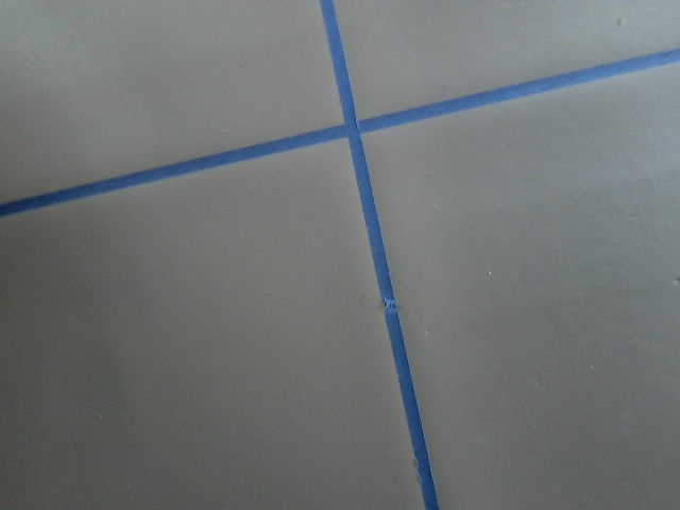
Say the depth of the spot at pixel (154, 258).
Roughly 0.383 m from the viewpoint.
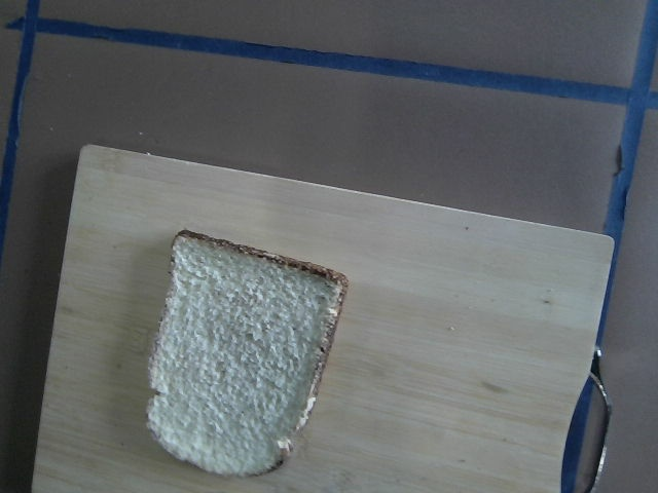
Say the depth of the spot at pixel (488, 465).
Roughly 0.281 m from the viewpoint.
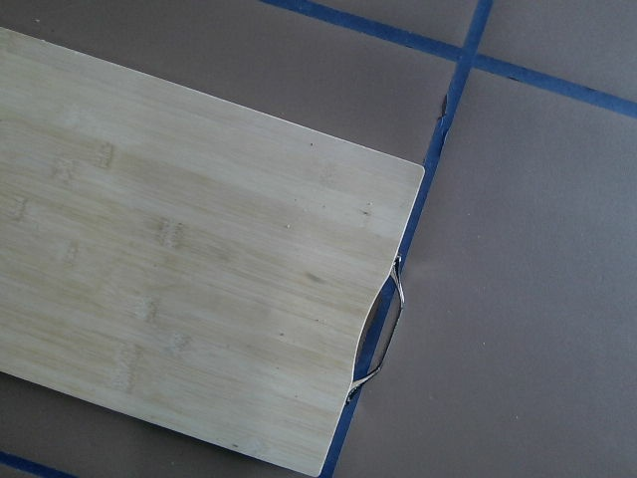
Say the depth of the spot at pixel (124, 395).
Roughly 0.341 m from the viewpoint.
